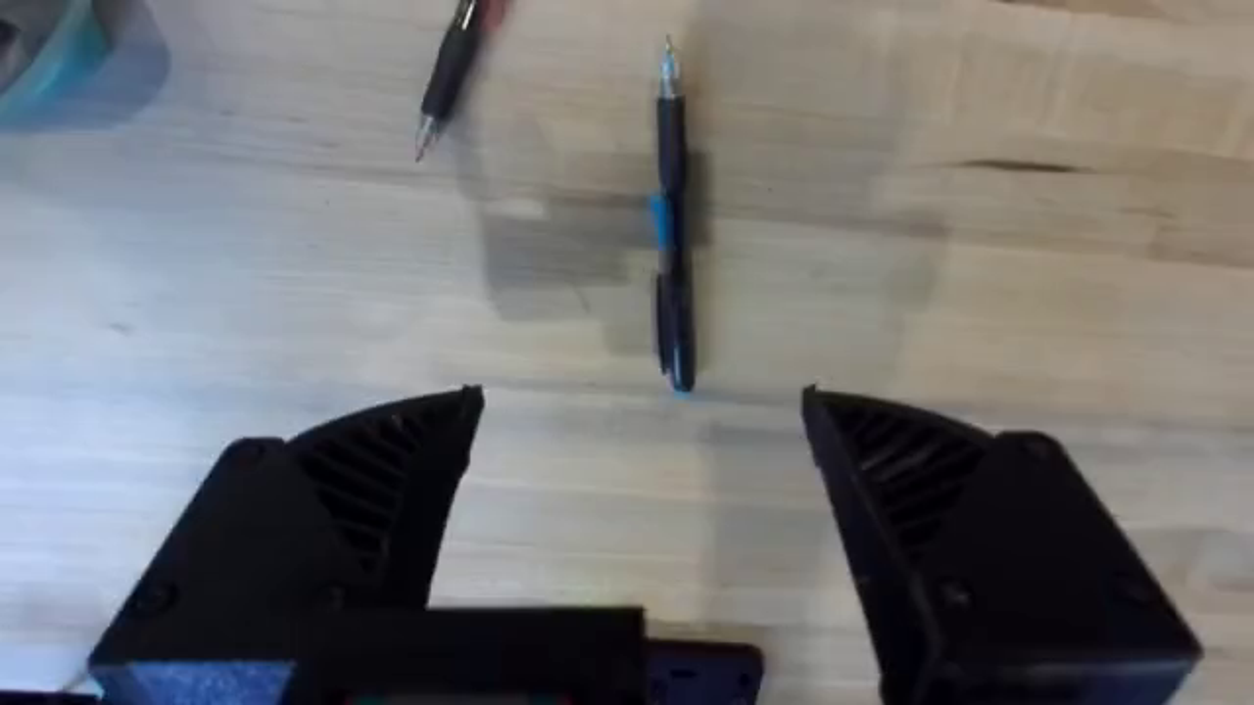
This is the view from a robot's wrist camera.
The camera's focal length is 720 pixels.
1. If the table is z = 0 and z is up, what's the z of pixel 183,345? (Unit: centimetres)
0.0
